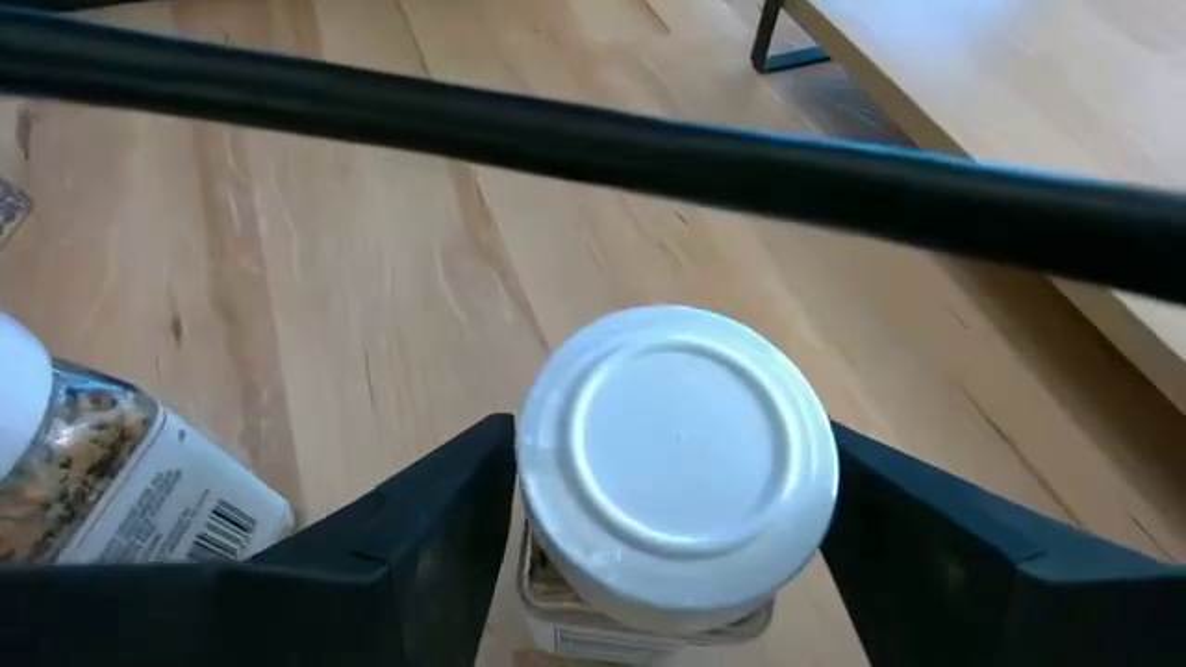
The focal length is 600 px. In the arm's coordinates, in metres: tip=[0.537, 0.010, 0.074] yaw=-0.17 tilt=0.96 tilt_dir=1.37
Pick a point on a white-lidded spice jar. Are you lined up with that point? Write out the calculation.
White-lidded spice jar: at (677, 464)
Where the gripper would land if lowered straight down: (659, 437)
Offset right in the image ≈ -0.002 m
Offset up in the image ≈ -0.014 m
Image right, in the arm's axes = (cos(yaw), sin(yaw)) = (cos(-0.17), sin(-0.17)) = (0.986, -0.169)
Image up, in the arm's axes = (-sin(yaw), cos(yaw)) = (0.169, 0.986)
Move = offset right · image right + offset up · image up = -0.002 · (0.986, -0.169) + (-0.014) · (0.169, 0.986) = (-0.004, -0.013) m
Goal = tip + move = (0.537, 0.010) + (-0.004, -0.013) = (0.533, -0.003) m
Length of the move = √((-0.004)² + (-0.013)²) = 0.014 m
Lined up (within 0.02 m)? 0.014 < 0.02, so yes
